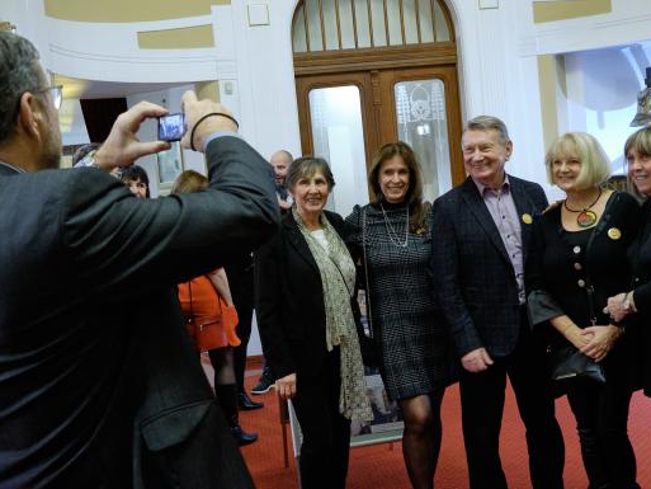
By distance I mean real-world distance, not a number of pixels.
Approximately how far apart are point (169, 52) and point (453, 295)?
5.14 m

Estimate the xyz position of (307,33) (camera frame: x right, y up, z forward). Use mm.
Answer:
(-167, 1976, 7920)

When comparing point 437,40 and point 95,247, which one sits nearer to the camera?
point 95,247

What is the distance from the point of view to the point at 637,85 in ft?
27.1

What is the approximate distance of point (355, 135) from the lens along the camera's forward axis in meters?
8.07

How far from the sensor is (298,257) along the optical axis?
3131 mm

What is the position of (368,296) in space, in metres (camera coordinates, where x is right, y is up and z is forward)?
(0.17, -0.20, 3.26)

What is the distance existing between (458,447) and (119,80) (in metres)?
4.59

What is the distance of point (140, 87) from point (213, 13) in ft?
3.10

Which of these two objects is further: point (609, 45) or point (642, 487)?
point (609, 45)

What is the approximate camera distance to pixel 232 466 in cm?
115

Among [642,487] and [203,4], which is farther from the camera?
[203,4]

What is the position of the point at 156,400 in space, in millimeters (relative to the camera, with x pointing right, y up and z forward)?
(-225, -208, 1118)

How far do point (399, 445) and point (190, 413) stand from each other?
3.54 meters

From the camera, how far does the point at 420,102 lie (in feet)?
26.8

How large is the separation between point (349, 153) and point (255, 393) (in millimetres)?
2953

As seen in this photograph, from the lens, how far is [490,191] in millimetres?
3145

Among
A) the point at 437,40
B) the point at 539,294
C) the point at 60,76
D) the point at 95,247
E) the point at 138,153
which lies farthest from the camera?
the point at 437,40

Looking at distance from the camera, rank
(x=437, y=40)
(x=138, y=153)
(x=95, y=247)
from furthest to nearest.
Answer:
(x=437, y=40) → (x=138, y=153) → (x=95, y=247)

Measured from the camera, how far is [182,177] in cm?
396

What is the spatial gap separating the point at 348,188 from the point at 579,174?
5099 millimetres

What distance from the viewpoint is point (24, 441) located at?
106cm

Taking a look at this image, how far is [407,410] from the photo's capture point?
318cm
